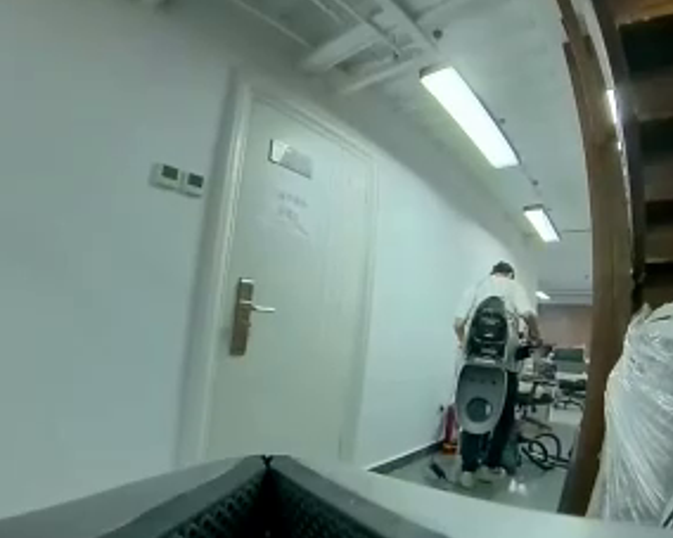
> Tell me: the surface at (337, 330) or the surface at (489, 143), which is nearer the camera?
the surface at (337, 330)
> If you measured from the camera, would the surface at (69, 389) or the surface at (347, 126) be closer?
the surface at (69, 389)
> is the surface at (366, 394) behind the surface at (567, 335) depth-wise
no
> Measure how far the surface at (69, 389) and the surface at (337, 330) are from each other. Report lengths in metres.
1.57 m
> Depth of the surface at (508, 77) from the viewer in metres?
2.49 m
